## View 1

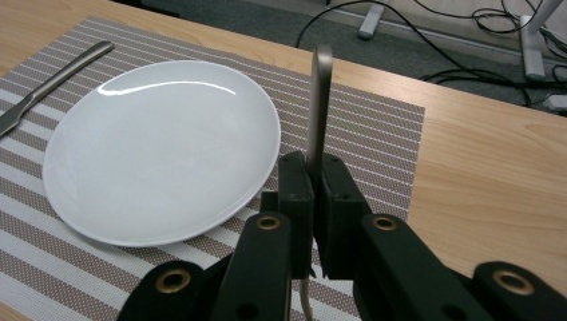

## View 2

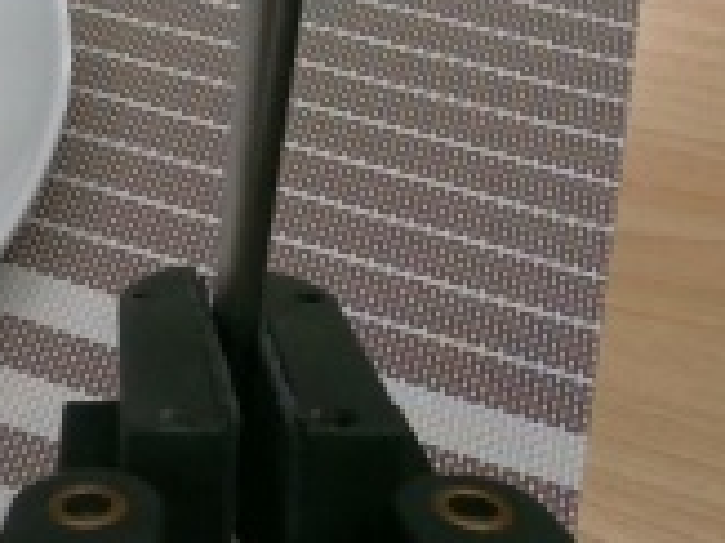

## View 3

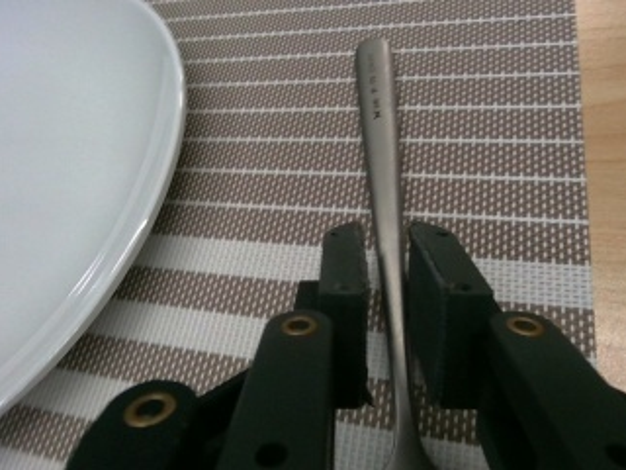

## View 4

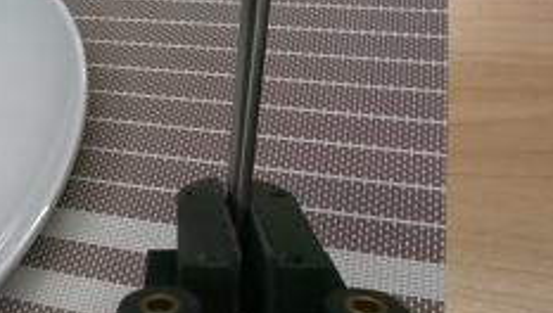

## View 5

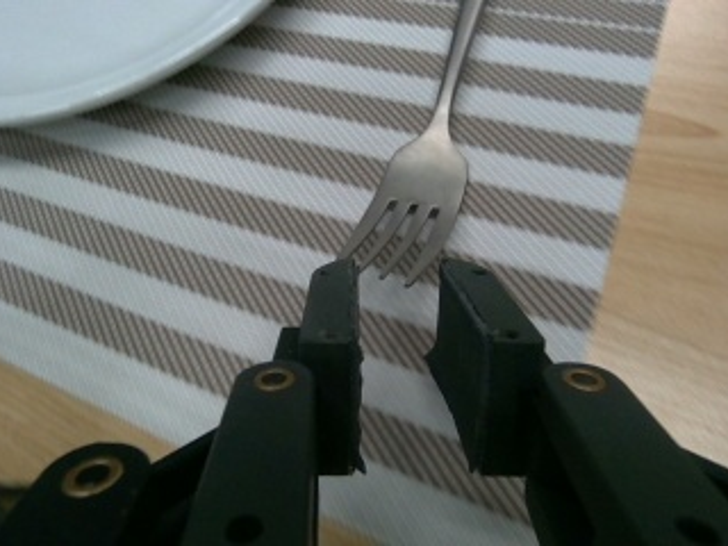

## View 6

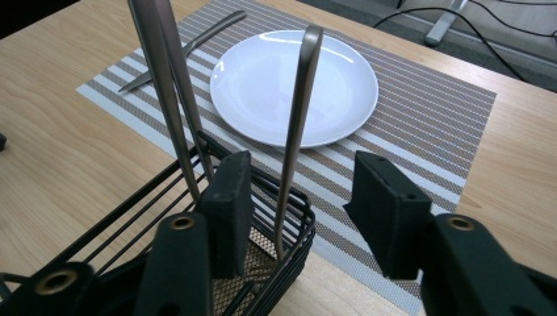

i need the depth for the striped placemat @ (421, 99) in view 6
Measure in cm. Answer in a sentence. As far as I can tell, the striped placemat @ (421, 99) in view 6 is 35.4 cm from the camera.
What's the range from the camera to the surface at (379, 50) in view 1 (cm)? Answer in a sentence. Along the camera's viewing axis, the surface at (379, 50) in view 1 is 137.3 cm out.
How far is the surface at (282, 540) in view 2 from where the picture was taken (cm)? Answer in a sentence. Relative to the camera, the surface at (282, 540) in view 2 sits at a depth of 8.0 cm.
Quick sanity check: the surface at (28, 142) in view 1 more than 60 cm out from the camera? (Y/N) N
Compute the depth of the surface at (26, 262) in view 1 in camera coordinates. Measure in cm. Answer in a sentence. The camera's distance to the surface at (26, 262) in view 1 comes out to 21.3 cm.
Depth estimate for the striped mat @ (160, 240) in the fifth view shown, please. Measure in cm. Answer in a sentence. The striped mat @ (160, 240) in the fifth view shown sits 14.7 cm from the camera.
